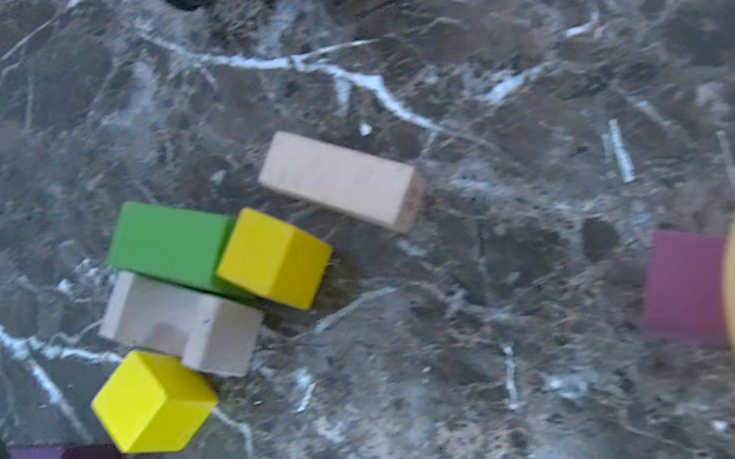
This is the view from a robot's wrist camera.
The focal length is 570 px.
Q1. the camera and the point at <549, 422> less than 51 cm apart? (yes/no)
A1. yes

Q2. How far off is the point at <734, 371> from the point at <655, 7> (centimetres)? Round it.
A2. 14 cm

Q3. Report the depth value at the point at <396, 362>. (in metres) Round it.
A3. 0.24 m

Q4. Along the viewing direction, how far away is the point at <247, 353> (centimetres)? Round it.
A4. 28 cm

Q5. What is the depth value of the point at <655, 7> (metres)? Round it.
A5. 0.23 m

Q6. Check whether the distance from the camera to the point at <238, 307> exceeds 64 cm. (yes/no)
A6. no

